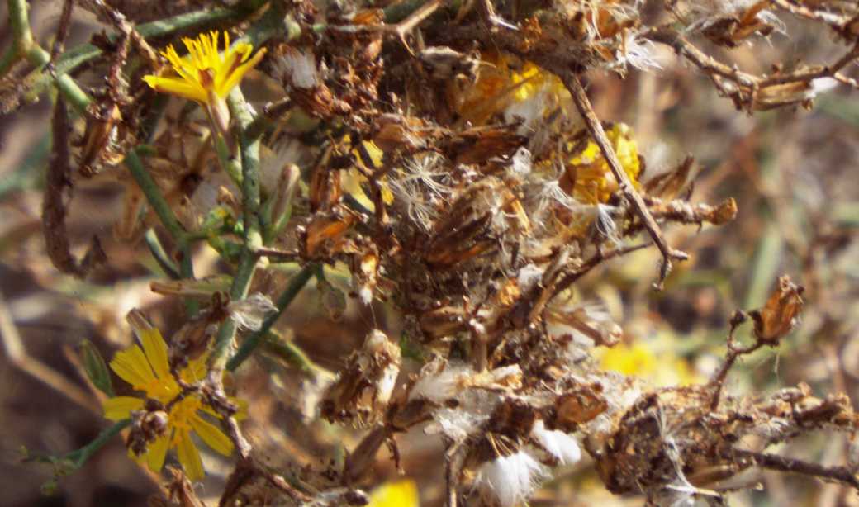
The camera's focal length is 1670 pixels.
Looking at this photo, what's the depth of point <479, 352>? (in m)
approximately 0.221 m
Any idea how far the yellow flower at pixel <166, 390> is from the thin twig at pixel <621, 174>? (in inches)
approximately 2.7 in
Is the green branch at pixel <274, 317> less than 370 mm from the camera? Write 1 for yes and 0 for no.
1
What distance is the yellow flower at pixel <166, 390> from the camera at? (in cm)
approximately 22.4 cm
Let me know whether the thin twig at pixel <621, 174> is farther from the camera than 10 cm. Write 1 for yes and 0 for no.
1
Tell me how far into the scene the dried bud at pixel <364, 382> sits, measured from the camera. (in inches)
approximately 8.6 in
